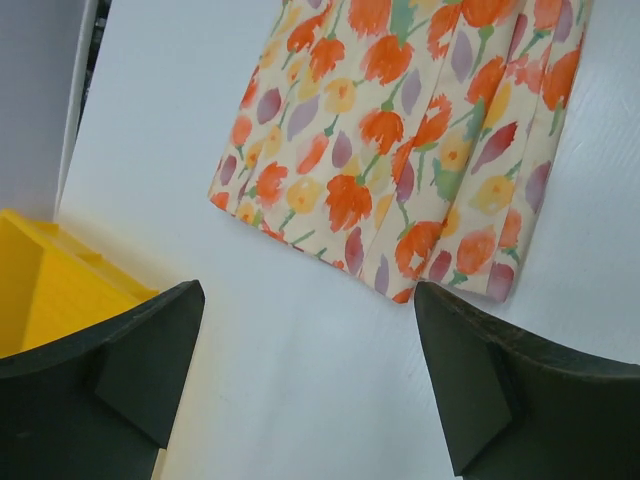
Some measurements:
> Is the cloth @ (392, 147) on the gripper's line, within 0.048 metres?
No.
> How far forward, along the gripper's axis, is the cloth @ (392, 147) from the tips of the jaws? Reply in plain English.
The forward distance from the fingertips along the tool axis to the cloth @ (392, 147) is 0.159 metres.
